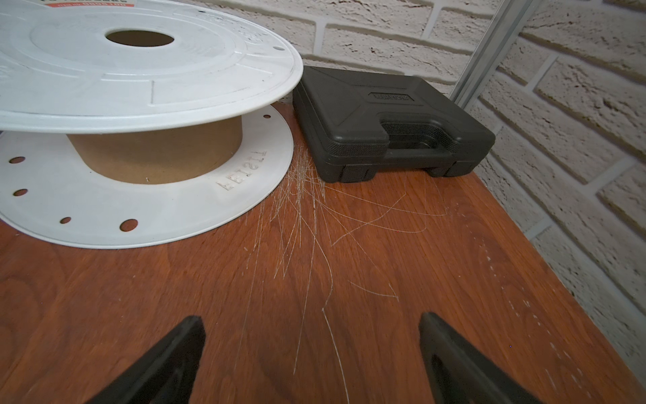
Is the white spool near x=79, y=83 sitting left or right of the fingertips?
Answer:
left
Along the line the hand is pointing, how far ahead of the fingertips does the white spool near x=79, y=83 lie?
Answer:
approximately 9.0cm
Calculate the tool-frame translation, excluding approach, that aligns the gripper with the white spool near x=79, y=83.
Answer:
14.5cm left, 8.5cm up
